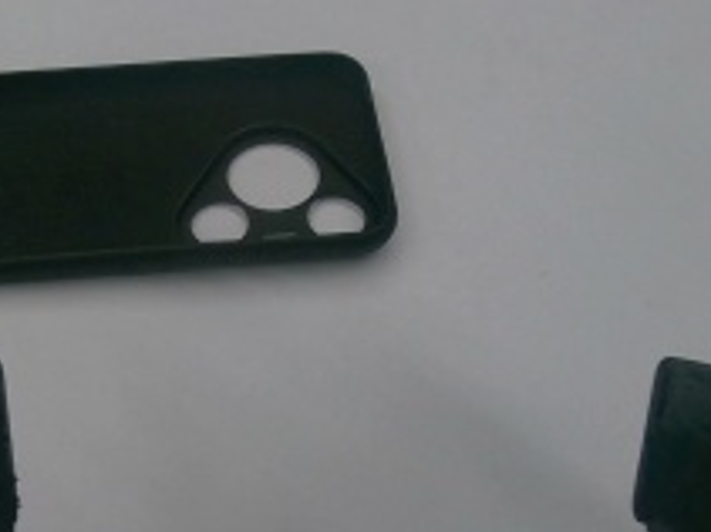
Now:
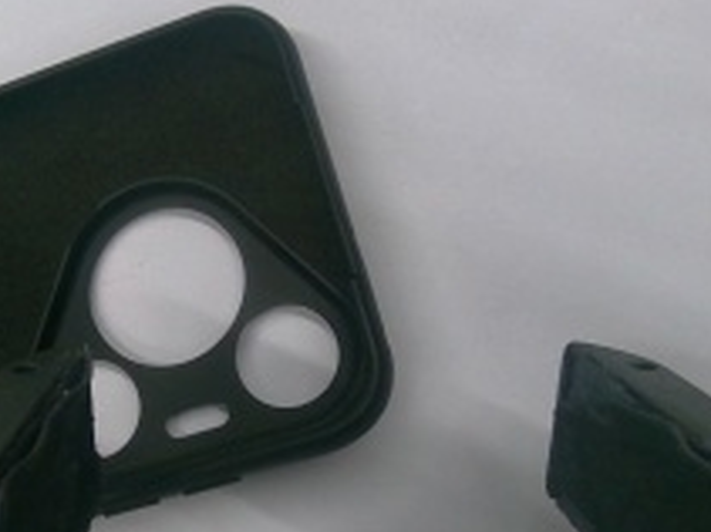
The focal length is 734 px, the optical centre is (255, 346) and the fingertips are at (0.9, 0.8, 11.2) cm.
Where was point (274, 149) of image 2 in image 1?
[347, 124]
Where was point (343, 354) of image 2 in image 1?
[368, 221]
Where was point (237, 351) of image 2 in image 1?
[308, 211]
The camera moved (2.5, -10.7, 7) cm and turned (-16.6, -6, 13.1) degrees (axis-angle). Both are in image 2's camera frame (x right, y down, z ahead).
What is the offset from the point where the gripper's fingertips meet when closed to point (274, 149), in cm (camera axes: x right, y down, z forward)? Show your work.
Same point in image 1: (347, 124)
Lens distortion: small
With the camera's turn undone = (347, 124) rotated by (16.6, 6, -13.1) degrees = (357, -172)
Disparity in y = -172 - 149 = -321 px
Pixels from centre = -172 - 346 = -518 px
Depth = (focal length · move down - pixels from centre · move ahead) / disparity = (734 · (-10.7) - (-518) · 7) / (-321) = (-7853.8 - (-3626)) / (-321) = -4227.8 / (-321) = 13.2 cm
Right of the camera = (x - centre x) · depth / focal length = (274 - 255) · 13.2 / 734 = 0.3 cm
Down from the camera = (y - centre y) · depth / focal length = (149 - 346) · 13.2 / 734 = -3.5 cm
From the fingertips = (right, down, depth) - fingertips = (0.3, -3.5, 13.2) - (0.9, 0.8, 11.2) = (-0.6, -4.3, 2.0) cm
Is that point where the fingertips would close? no
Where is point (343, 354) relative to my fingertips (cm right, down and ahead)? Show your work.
Same point in image 1: (368, 221)
Lens distortion: small
With the camera's turn undone = (368, 221) rotated by (16.6, 6, -13.1) degrees = (402, -56)
Disparity in y = -56 - 354 = -410 px
Pixels from centre = -56 - 346 = -402 px
Depth = (focal length · move down - pixels from centre · move ahead) / disparity = (734 · (-10.7) - (-402) · 7) / (-410) = (-7853.8 - (-2814)) / (-410) = -5039.8 / (-410) = 12.3 cm
Right of the camera = (x - centre x) · depth / focal length = (343 - 255) · 12.3 / 734 = 1.5 cm
Down from the camera = (y - centre y) · depth / focal length = (354 - 346) · 12.3 / 734 = 0.1 cm
From the fingertips = (right, down, depth) - fingertips = (1.5, 0.1, 12.3) - (0.9, 0.8, 11.2) = (0.6, -0.7, 1.1) cm
Is that point where the fingertips would close? maybe
